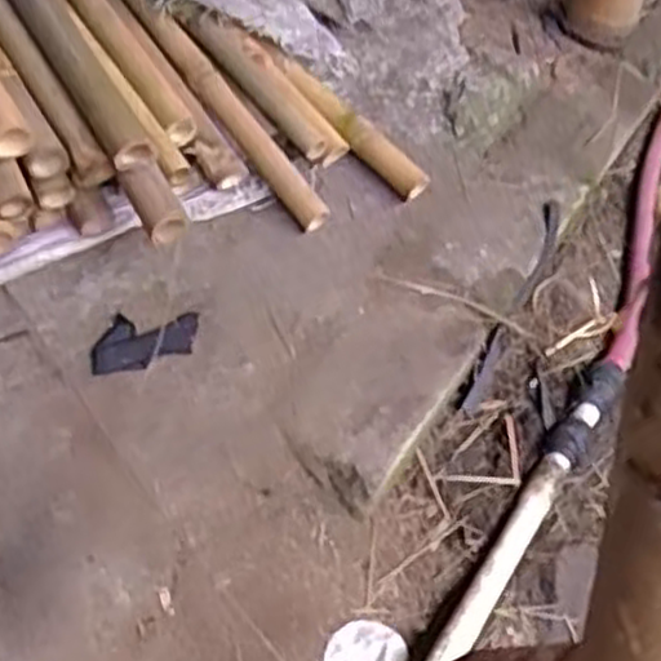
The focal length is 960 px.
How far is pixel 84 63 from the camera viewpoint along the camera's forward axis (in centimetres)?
73.4

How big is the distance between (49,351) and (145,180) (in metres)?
0.151

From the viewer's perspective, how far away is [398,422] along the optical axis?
2.413 ft

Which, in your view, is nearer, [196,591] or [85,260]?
[196,591]

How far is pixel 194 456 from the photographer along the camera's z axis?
699 millimetres

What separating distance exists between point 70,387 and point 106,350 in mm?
43

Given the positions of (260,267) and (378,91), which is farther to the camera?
(378,91)

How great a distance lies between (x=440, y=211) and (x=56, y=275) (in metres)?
0.365

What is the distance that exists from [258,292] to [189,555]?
22.4 centimetres

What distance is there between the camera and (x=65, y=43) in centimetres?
74.3

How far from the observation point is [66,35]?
2.434ft

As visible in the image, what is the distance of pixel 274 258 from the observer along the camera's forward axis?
82.2cm

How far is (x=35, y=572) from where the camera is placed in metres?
0.630

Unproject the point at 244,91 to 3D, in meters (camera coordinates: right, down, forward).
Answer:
(-0.081, -0.226, 0.890)

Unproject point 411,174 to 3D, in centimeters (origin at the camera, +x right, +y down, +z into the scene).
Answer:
(7.3, -14.3, 87.2)

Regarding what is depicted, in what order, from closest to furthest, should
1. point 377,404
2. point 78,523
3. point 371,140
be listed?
point 78,523 → point 377,404 → point 371,140

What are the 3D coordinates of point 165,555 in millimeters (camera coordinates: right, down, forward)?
(-113, 154, 667)

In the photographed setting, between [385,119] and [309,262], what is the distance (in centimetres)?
21.4

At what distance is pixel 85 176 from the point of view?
0.740m

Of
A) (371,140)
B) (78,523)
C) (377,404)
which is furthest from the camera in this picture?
(371,140)

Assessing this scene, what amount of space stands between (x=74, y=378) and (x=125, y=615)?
0.184 metres

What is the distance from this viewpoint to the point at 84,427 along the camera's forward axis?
2.264ft

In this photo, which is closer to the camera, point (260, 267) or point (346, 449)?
point (346, 449)
